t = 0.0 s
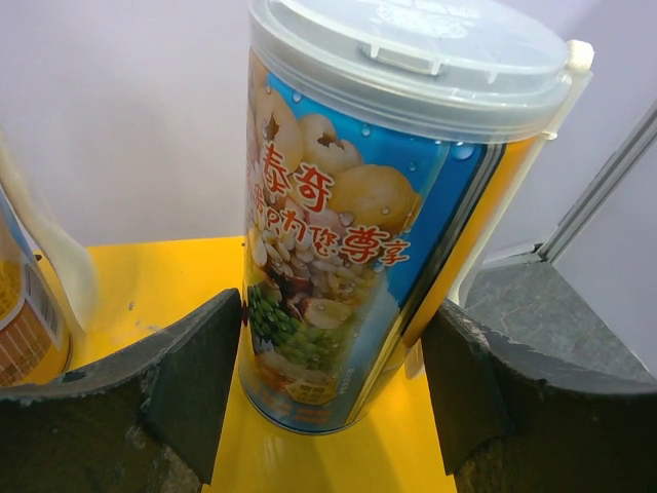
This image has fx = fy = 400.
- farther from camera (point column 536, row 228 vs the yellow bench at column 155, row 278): point column 536, row 228
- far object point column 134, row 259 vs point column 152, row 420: point column 134, row 259
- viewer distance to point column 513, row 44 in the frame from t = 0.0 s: 72 millimeters
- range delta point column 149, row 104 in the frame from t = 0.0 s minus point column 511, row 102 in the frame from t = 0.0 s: 292 millimeters
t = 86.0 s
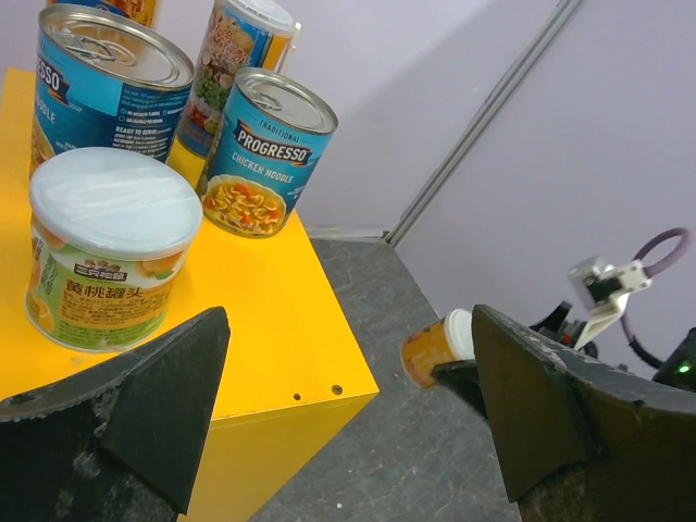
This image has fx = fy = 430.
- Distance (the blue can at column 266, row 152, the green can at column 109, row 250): 151 millimeters
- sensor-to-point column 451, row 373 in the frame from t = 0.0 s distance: 105 millimeters
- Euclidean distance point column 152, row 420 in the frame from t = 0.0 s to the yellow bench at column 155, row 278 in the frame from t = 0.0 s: 129 millimeters
